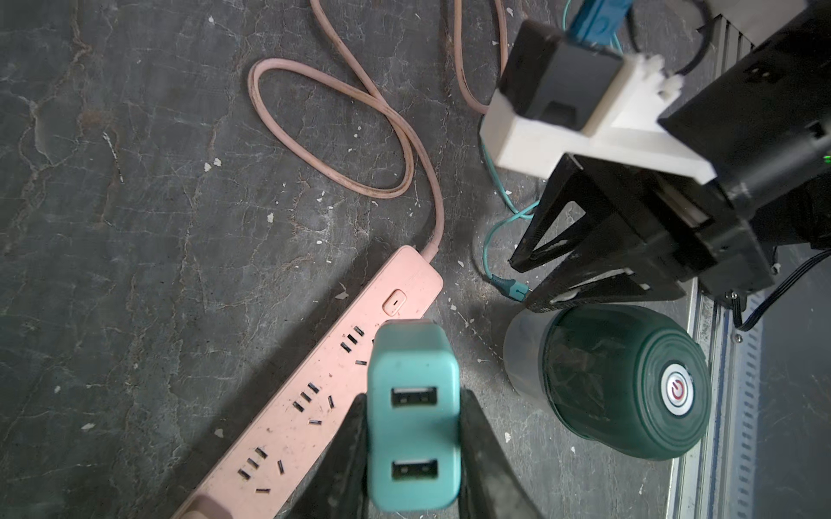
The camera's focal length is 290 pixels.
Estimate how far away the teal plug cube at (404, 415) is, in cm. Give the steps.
True size ≈ 2.6 cm
Edges: (366, 416), (460, 415)
Size in the image = √((460 − 366)² + (416 − 415)²) = 94 px
Distance = focal length × true size / size in the image = 290 × 2.6 / 94 = 8.0 cm
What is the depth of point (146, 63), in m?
0.204
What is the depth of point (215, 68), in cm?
21.8
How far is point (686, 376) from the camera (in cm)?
16.6
